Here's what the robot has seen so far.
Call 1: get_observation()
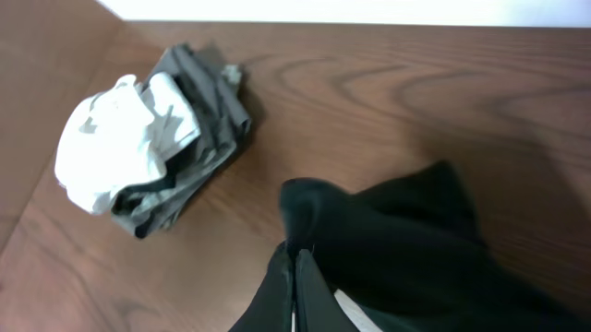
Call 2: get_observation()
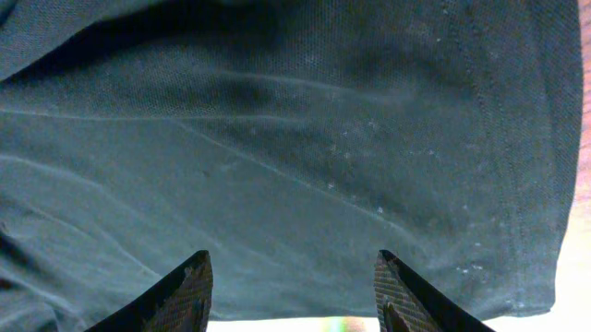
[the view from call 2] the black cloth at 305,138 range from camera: 5 inches
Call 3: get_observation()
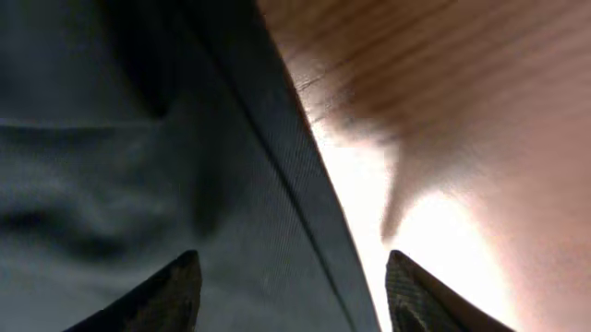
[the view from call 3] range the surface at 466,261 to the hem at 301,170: 2 inches
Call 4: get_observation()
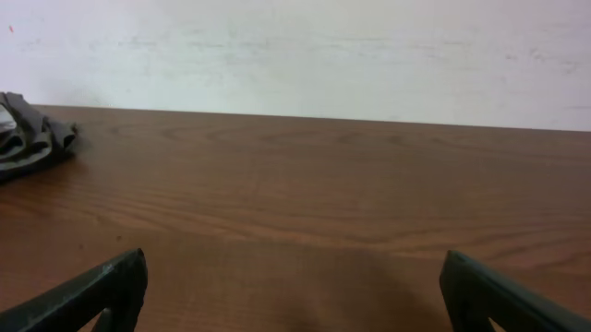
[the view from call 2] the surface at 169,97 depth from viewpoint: 5 inches
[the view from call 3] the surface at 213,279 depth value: 5 inches
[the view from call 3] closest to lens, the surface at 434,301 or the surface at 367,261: the surface at 434,301
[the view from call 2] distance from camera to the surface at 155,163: 6 inches
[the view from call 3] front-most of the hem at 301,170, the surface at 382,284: the hem at 301,170
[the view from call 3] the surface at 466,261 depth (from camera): 4 inches
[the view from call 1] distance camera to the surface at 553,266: 11 inches
